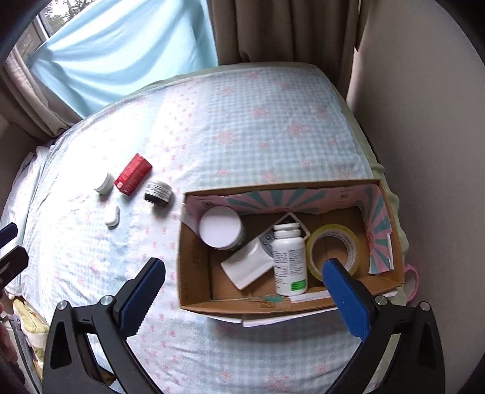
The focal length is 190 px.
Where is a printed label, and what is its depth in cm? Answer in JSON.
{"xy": [288, 258], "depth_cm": 25.0}
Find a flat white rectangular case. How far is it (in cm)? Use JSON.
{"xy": [247, 267], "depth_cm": 29.8}
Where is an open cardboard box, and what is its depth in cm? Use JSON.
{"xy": [194, 264], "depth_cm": 27.4}
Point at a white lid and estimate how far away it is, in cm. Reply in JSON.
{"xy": [220, 227], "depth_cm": 29.3}
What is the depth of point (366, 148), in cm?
39.0
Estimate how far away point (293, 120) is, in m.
0.423
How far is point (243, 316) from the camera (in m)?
0.205
